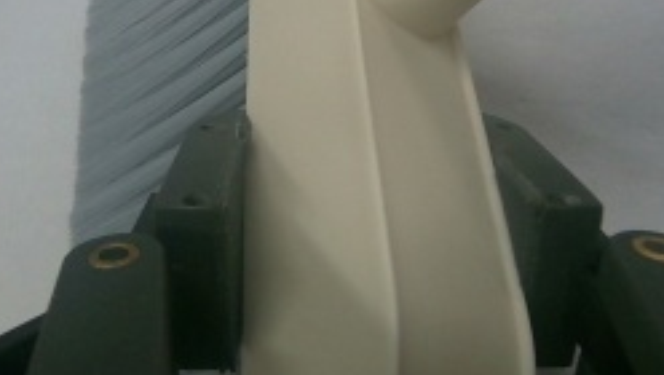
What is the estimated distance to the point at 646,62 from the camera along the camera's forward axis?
11.0 cm

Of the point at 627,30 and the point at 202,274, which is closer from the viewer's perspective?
the point at 202,274

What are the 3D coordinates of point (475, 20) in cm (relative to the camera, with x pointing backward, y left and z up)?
(-12.6, -3.1, 3.6)

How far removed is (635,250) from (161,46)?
125mm

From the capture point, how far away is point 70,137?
0.15 m

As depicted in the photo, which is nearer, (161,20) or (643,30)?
(643,30)

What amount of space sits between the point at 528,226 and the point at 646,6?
6.5 centimetres

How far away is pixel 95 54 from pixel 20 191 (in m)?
0.04

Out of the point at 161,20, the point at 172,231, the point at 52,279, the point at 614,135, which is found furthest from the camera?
the point at 161,20

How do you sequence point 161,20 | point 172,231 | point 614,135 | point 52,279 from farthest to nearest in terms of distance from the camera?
point 161,20 > point 52,279 > point 614,135 > point 172,231

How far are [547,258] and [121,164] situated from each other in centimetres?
10.2

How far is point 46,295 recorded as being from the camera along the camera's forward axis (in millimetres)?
131

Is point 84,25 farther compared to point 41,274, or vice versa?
point 84,25

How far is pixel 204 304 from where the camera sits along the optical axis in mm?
77

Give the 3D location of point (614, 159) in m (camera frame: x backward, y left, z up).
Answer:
(-0.106, -0.050, 0.005)

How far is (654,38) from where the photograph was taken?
4.40 inches

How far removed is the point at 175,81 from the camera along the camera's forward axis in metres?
0.14

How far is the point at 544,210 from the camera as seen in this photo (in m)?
0.08

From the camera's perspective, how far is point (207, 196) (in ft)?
0.25

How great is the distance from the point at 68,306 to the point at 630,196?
0.09m

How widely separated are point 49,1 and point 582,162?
16.5cm

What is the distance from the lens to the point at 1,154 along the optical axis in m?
0.16

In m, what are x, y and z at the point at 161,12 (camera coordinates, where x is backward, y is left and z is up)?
(-0.161, 0.048, 0.050)
